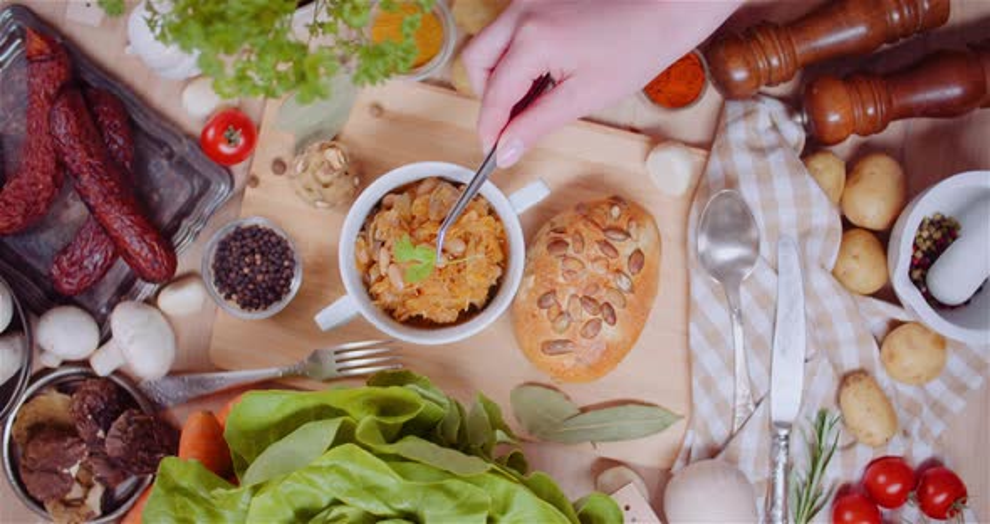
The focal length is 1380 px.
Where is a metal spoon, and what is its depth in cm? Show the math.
Pixel: (730, 272)
Edge pixels: (724, 190), (740, 427)
Apparent size = sqrt((740 - 724)^2 + (427 - 190)^2) = 238 px
Actual size ≈ 17.0 cm
Depth = focal length * actual size / apparent size = 1380 * 17.0 / 238 = 98.6 cm
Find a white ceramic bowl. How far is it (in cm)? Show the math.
Pixel: (383, 318)
Edge pixels: (316, 316), (549, 190)
Apparent size = sqrt((549 - 316)^2 + (316 - 190)^2) = 265 px
Actual size ≈ 18.1 cm
Depth = focal length * actual size / apparent size = 1380 * 18.1 / 265 = 94.3 cm
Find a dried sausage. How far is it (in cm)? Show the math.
Pixel: (93, 234)
Edge pixels: (76, 294), (119, 99)
Apparent size = sqrt((119 - 76)^2 + (294 - 99)^2) = 200 px
Actual size ≈ 14.2 cm
Depth = focal length * actual size / apparent size = 1380 * 14.2 / 200 = 98.0 cm
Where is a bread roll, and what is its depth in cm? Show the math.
Pixel: (588, 288)
Edge pixels: (551, 375), (625, 200)
Apparent size = sqrt((625 - 551)^2 + (375 - 200)^2) = 190 px
Actual size ≈ 13.2 cm
Depth = focal length * actual size / apparent size = 1380 * 13.2 / 190 = 95.9 cm
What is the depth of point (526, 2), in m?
0.88
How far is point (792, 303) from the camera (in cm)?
98.7
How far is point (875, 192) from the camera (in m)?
0.99
